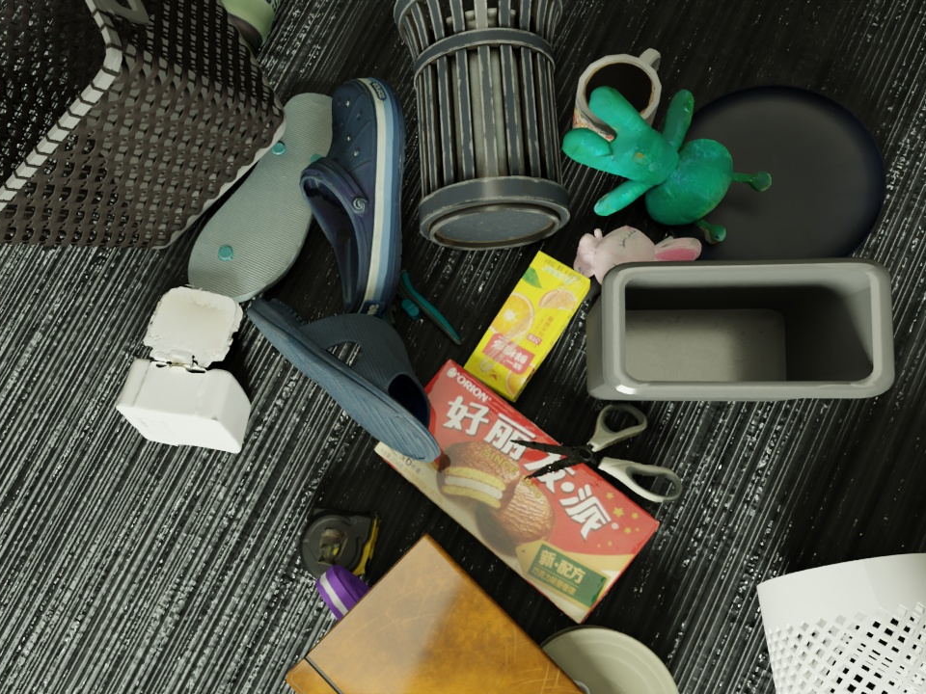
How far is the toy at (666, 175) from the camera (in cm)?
79.7
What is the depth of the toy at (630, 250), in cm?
82.5
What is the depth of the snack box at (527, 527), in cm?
80.5
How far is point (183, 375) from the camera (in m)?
0.804
